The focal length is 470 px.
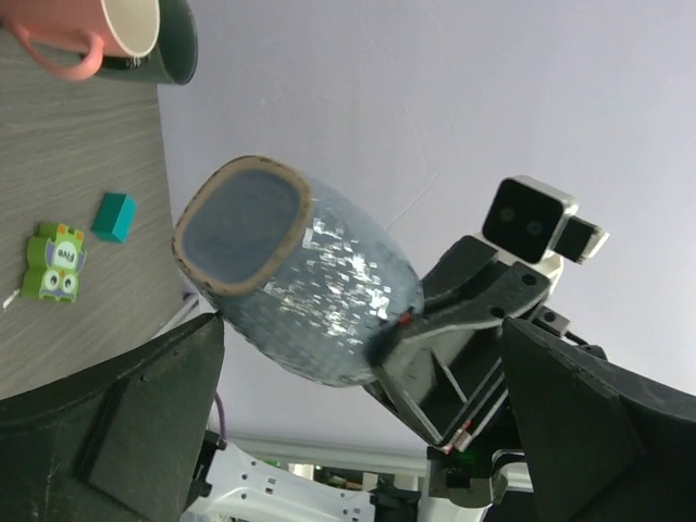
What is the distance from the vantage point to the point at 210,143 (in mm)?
671

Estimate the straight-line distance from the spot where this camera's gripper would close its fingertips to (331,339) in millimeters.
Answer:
12

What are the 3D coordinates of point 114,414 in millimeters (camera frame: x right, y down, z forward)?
(-42, 28, 87)

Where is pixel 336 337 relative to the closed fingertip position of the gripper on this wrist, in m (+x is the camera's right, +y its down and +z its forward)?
(-0.008, 0.006, 0.004)

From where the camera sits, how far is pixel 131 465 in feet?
0.30

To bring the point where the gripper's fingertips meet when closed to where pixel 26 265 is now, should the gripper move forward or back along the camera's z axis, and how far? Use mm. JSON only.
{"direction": "forward", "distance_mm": 282}

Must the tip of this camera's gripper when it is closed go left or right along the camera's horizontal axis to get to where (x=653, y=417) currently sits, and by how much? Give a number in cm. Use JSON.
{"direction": "right", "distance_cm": 4.1}

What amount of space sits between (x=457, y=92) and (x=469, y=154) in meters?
0.08

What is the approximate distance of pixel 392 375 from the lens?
16.7 cm

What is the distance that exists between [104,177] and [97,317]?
15.5 cm

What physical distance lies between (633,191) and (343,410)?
576 mm

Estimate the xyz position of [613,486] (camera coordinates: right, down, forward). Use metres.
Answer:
(0.045, 0.039, 0.077)

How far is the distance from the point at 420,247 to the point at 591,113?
28.4 centimetres

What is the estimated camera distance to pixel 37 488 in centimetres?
6.7

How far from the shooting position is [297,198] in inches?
5.34

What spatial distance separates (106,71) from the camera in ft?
1.51

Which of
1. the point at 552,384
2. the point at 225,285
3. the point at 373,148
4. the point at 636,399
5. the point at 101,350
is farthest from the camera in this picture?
the point at 373,148

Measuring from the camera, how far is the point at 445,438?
0.21 meters

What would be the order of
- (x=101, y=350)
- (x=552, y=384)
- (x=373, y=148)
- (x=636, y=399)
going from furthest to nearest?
(x=373, y=148), (x=101, y=350), (x=552, y=384), (x=636, y=399)

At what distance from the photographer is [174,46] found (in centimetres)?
50.7

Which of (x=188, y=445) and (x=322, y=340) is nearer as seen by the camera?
(x=188, y=445)

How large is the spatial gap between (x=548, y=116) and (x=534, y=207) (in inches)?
15.81

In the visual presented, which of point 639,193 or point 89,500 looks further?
point 639,193

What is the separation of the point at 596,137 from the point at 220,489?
0.61 meters

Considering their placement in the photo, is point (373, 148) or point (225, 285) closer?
point (225, 285)

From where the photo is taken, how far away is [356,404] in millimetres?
824

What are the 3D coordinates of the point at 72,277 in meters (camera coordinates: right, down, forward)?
(-0.266, 0.016, 0.463)
